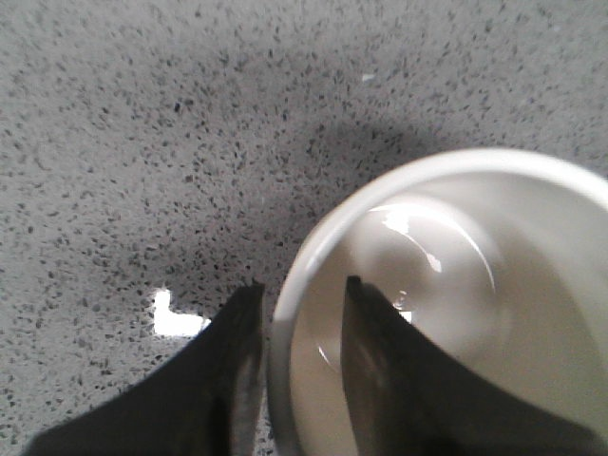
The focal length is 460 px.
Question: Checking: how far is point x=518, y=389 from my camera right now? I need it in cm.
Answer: Point x=518, y=389 appears at a camera distance of 15.1 centimeters.

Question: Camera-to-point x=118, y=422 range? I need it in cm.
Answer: Relative to the camera, point x=118, y=422 sits at a depth of 6.4 centimeters.

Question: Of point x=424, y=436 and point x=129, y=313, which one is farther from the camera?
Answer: Between point x=129, y=313 and point x=424, y=436, the object deeper in the scene is point x=129, y=313.

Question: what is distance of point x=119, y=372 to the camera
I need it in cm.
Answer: Point x=119, y=372 appears at a camera distance of 17.9 centimeters.

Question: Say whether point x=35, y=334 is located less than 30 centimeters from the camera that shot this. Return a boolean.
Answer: True

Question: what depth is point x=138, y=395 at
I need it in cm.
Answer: In camera coordinates, point x=138, y=395 has a depth of 7.1 centimeters.

